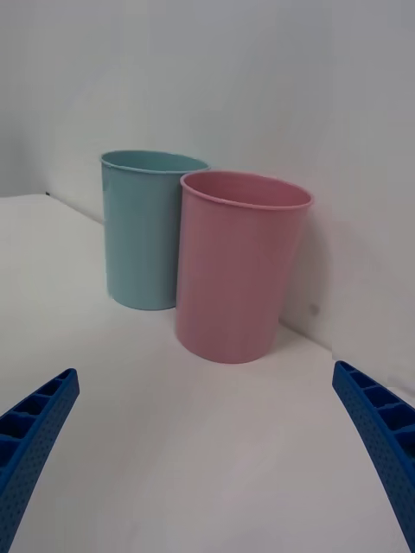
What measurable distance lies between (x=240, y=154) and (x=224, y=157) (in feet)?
0.106

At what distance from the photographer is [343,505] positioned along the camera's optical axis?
0.314 meters

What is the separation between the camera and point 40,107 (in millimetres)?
883

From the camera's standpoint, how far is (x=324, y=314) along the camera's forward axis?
19.96 inches

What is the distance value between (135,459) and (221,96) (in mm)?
496

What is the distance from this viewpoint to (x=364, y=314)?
0.466 meters

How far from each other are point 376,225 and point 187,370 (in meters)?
0.303

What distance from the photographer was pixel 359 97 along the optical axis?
15.32 inches

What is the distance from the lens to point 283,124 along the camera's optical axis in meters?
0.460

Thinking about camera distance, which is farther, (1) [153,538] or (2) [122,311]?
(2) [122,311]

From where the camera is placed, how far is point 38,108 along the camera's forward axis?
88.8 cm

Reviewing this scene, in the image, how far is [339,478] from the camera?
13.27 inches

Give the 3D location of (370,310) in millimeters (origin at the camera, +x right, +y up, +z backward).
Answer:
(226, -43, -459)

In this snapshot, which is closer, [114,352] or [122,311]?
[114,352]

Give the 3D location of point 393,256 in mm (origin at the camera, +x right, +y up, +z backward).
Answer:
(235, 28, -418)

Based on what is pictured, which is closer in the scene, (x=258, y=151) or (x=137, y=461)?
(x=137, y=461)

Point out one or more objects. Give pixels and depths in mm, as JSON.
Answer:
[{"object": "pink bin", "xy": [239, 268], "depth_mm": 394}]

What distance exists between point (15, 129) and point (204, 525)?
114.8cm
